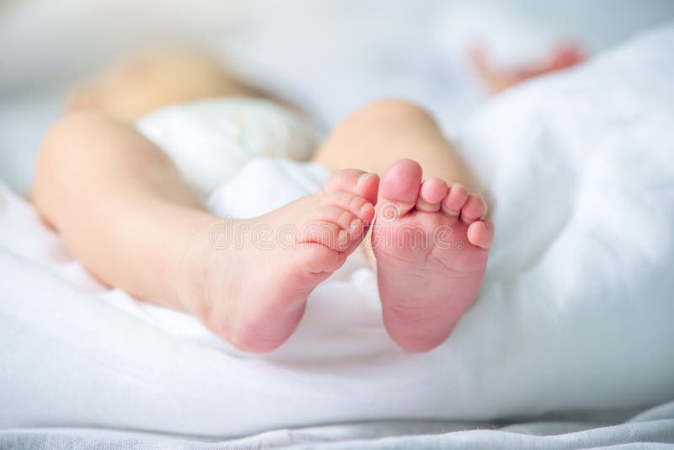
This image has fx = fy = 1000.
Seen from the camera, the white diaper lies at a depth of 0.626 m.
